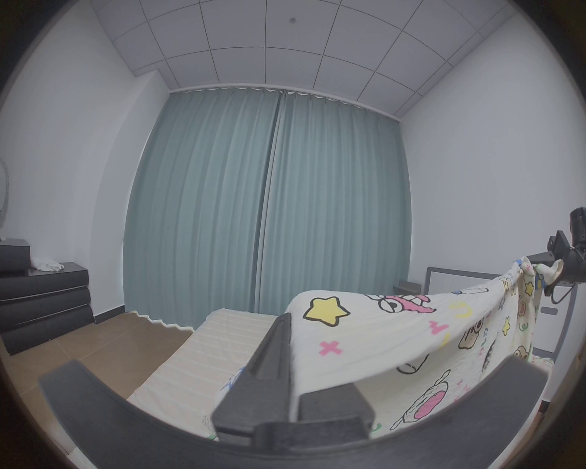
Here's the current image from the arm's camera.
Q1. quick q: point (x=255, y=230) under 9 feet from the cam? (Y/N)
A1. Y

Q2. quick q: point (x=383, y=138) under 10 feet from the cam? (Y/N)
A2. Y

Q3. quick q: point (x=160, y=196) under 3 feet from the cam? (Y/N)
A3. N

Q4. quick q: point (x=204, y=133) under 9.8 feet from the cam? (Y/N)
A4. Y

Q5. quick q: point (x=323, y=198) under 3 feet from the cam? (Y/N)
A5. N

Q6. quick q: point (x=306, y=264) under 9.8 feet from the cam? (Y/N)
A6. Y

